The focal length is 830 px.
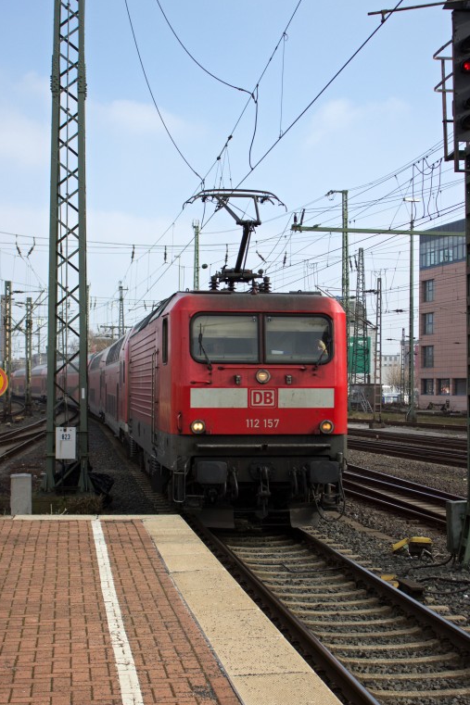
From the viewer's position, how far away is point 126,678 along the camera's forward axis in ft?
15.6

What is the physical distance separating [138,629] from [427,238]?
62.4 meters

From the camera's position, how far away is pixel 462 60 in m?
8.99

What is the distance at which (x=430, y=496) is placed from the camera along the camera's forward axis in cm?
1426

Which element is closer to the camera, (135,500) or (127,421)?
(135,500)

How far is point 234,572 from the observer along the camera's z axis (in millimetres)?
8860

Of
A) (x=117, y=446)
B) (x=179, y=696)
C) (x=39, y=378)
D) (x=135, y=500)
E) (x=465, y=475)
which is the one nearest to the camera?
(x=179, y=696)

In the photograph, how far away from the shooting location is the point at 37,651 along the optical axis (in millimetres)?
5264

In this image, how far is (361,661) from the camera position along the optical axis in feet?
19.5

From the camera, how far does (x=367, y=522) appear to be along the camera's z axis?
12.2m

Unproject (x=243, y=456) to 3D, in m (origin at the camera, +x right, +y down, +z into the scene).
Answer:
(0.10, 1.29, 10.29)

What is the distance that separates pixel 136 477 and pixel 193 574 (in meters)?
11.3

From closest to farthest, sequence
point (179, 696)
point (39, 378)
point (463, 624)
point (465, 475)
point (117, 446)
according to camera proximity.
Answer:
point (179, 696)
point (463, 624)
point (465, 475)
point (117, 446)
point (39, 378)

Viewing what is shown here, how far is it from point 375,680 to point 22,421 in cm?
4081

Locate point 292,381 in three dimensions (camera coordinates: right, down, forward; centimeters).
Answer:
(73, 36, 1043)

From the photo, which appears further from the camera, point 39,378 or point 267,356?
point 39,378

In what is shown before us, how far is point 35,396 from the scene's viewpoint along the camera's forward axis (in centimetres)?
6784

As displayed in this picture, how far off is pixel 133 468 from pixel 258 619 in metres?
14.9

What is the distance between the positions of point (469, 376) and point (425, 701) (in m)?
4.43

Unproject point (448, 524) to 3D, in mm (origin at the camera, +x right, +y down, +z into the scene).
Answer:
(2378, 1924, 9112)

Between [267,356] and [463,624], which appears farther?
[267,356]

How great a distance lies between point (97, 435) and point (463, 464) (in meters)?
16.5

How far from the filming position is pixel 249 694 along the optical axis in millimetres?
4516
